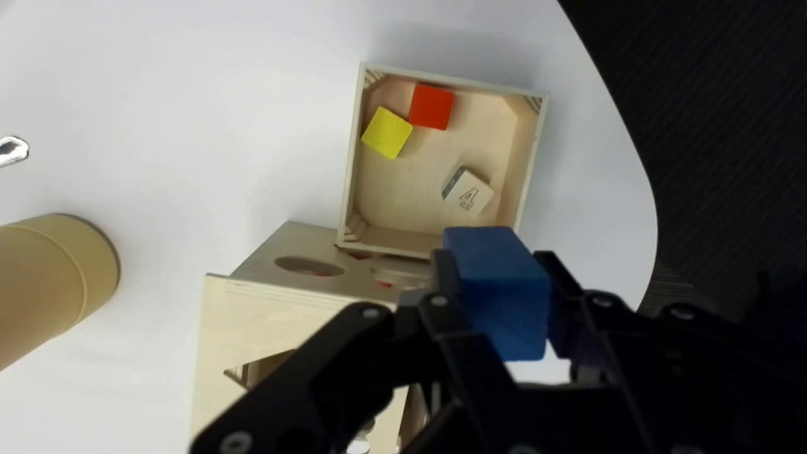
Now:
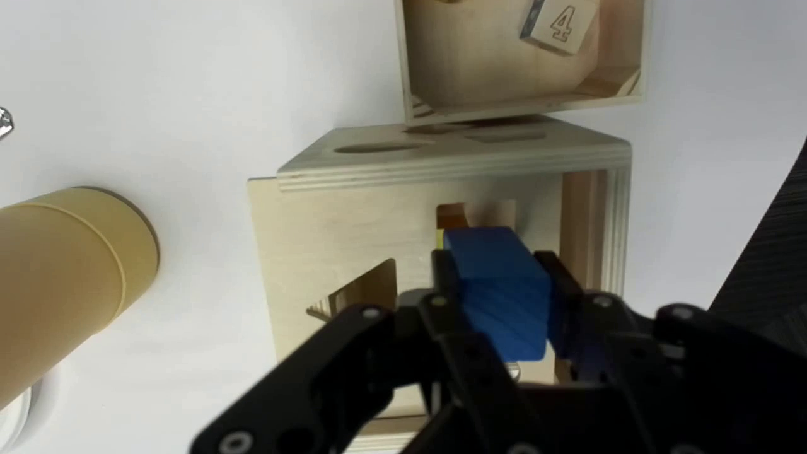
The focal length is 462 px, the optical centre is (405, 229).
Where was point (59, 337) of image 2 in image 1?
[20, 342]
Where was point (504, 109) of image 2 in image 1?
[410, 251]
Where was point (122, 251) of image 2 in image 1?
[88, 277]
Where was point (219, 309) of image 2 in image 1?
[153, 335]
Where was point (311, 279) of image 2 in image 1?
[232, 350]
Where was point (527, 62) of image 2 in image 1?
[443, 211]
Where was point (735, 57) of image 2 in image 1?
[590, 246]
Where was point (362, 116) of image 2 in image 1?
[312, 216]
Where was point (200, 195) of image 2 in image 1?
[165, 241]
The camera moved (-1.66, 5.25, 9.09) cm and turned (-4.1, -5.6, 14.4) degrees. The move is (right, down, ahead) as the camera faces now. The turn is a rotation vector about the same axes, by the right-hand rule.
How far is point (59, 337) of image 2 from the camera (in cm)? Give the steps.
Same point in image 1: (20, 342)
Lens distortion: small
Without the rotation = (20, 342) rotated by (4.1, 5.6, -14.4) degrees = (129, 380)
Parallax in x = 129 - 59 = 70 px
Pixels from centre = 129 - 405 = -276 px
Depth = (focal length · move right - pixels from centre · move ahead) / parallax = (462 · (-1.66) - (-276) · 9.09) / 70 = (-766.92 - (-2508.84)) / 70 = 1741.92 / 70 = 24.9 cm
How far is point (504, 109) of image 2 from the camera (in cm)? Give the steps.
Same point in image 1: (410, 251)
Lens distortion: small
Without the rotation = (410, 251) rotated by (4.1, 5.6, -14.4) degrees = (456, 211)
Parallax in y = 211 - 109 = 102 px
Pixels from centre = 211 - 229 = -18 px
Depth = (focal length · move down - pixels from centre · move ahead) / parallax = (462 · 5.25 - (-18) · 9.09) / 102 = (2425.5 - (-163.62)) / 102 = 2589.12 / 102 = 25.4 cm
